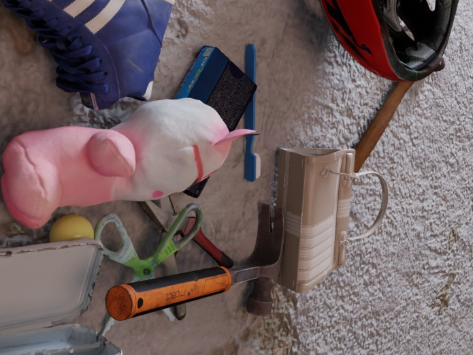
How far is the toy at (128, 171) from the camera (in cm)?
55.1
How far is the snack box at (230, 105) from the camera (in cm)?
68.4
